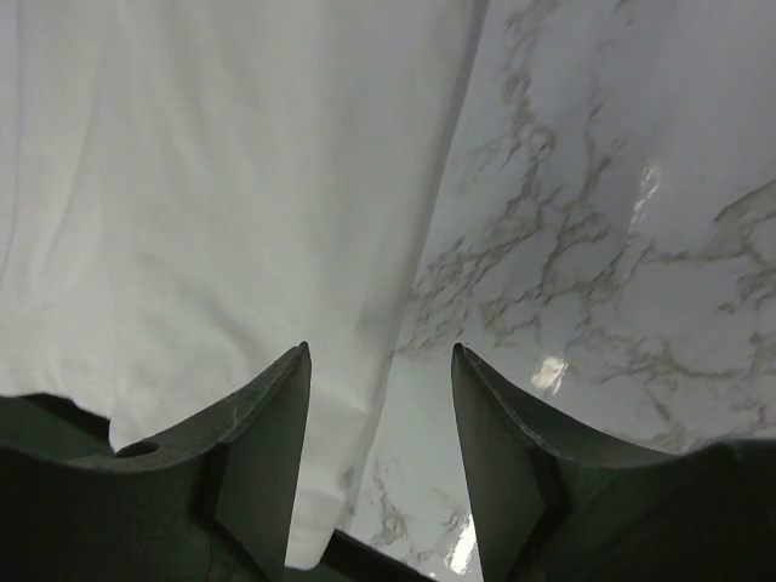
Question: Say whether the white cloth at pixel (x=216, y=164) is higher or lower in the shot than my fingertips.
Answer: higher

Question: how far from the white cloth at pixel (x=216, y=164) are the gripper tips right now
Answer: about 9.6 centimetres

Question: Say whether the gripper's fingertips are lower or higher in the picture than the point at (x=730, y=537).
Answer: higher

